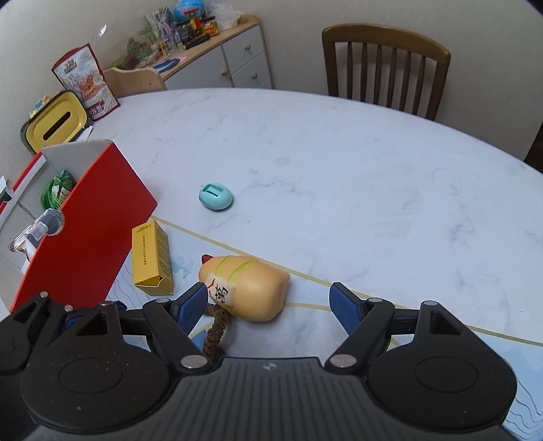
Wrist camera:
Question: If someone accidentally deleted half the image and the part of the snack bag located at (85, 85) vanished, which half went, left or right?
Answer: Left.

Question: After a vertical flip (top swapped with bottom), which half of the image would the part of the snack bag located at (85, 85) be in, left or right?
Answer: Left.

